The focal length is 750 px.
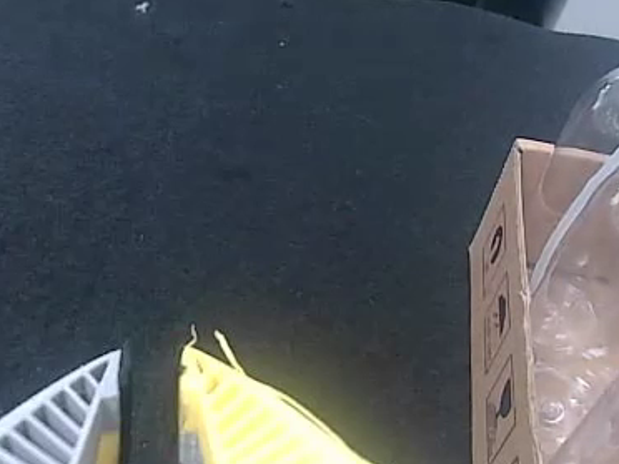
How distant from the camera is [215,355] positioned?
0.25 m

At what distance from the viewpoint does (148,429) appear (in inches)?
8.88

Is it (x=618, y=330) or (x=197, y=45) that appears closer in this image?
(x=618, y=330)

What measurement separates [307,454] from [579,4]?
1672 mm

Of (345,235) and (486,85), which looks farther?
(486,85)

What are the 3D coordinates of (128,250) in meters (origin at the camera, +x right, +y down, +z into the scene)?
(-0.066, 0.007, 0.274)

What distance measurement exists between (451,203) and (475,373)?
3.50 inches

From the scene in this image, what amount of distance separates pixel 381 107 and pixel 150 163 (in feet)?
0.39

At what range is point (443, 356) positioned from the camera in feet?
0.88

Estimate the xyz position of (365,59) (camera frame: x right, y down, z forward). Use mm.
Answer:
(28, -88, 392)

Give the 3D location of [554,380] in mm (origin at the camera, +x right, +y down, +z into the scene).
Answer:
(79, 48, 263)

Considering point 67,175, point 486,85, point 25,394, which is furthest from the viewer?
point 486,85

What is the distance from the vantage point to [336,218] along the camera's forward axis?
1.004 feet

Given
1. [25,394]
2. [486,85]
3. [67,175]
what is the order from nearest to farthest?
1. [25,394]
2. [67,175]
3. [486,85]

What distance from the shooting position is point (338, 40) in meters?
0.40

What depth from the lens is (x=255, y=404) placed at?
11.5 cm

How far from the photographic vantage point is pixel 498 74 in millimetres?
401

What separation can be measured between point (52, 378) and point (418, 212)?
161mm

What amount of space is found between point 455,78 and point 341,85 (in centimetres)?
6.0

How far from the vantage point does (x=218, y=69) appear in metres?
0.36

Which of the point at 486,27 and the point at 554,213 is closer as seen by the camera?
the point at 554,213

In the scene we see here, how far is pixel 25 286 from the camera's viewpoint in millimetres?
253

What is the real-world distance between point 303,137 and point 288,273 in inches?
3.24
